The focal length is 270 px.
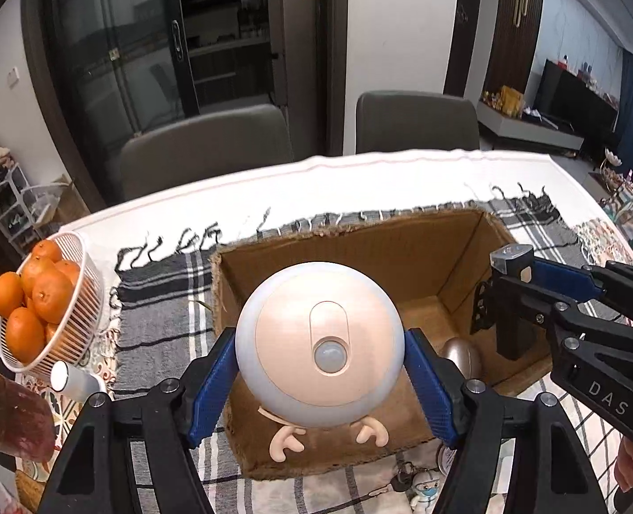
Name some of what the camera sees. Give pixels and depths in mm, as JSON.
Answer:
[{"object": "flashlight", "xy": [515, 339], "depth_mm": 127}, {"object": "open cardboard box", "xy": [352, 240], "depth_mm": 202}]

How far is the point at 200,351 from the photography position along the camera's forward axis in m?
0.283

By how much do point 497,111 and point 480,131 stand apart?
33.8 cm

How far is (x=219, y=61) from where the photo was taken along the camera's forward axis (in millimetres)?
2295

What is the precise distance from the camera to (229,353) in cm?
9.9

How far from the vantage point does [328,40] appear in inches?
38.42

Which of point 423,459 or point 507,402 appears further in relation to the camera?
point 423,459

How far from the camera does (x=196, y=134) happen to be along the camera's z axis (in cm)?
46.4

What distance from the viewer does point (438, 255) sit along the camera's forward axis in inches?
9.72

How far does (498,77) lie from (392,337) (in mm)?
3008

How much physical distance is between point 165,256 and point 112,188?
146.5 cm

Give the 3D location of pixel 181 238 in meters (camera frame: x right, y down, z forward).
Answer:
(-0.215, -0.031, 0.397)

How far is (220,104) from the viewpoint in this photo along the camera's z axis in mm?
2602

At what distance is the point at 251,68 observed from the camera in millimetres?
2449

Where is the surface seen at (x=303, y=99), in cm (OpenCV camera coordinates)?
(-7.9, -89.0, 136.3)

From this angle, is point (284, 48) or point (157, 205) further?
point (284, 48)

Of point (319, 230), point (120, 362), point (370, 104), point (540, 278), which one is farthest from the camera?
point (370, 104)

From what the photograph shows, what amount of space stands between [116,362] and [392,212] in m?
0.460
